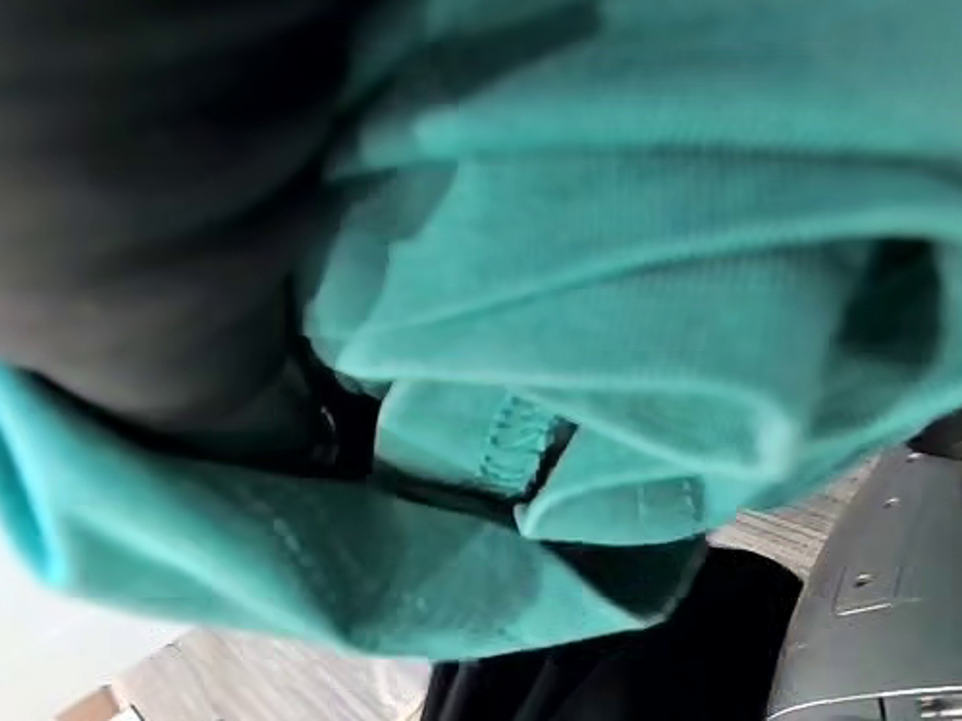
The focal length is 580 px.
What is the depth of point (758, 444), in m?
0.066
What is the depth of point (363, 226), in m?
0.063
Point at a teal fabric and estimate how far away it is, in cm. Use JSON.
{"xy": [693, 184], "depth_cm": 5.4}
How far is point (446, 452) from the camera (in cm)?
7.6
